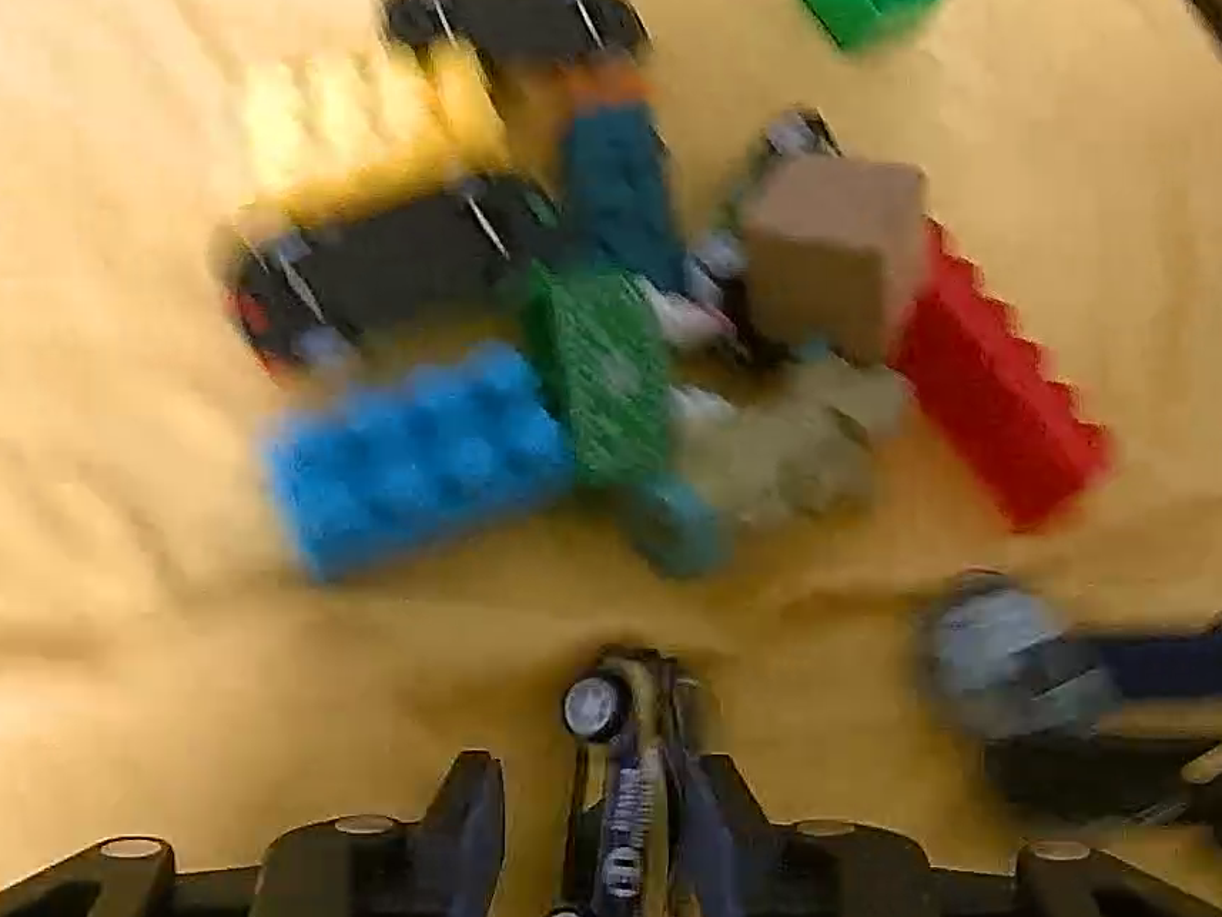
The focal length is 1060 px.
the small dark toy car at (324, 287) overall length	56 millimetres.
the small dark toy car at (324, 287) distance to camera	161 millimetres.
